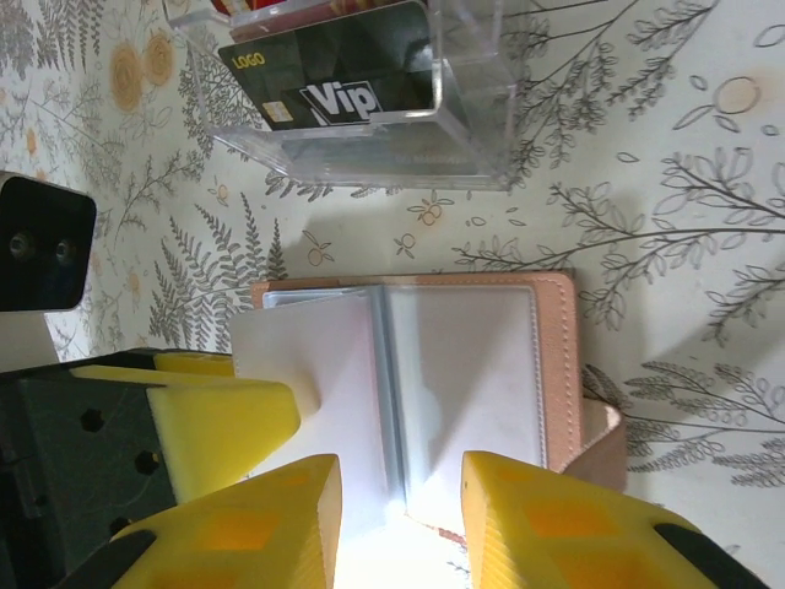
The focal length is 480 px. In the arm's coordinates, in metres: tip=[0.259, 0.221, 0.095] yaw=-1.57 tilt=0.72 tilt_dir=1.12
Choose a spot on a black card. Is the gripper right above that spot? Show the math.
Black card: pixel (344, 68)
Spot straight below the gripper: (541, 379)
Offset right in the image: about -0.053 m
Offset up in the image: about 0.096 m
Image right, in the arm's axes = (cos(yaw), sin(yaw)) = (cos(-1.57), sin(-1.57)) = (0.001, -1.000)
Image up, in the arm's axes = (-sin(yaw), cos(yaw)) = (1.000, 0.001)
Move = offset right * image right + offset up * image up = -0.053 * (0.001, -1.000) + 0.096 * (1.000, 0.001) = (0.096, 0.053) m
Goal = tip + move = (0.259, 0.221) + (0.096, 0.053) = (0.355, 0.274) m
Length of the move = sqrt(0.096^2 + 0.053^2) = 0.110 m
Lined up (within 0.02 m)? 0.110 >= 0.02, so no
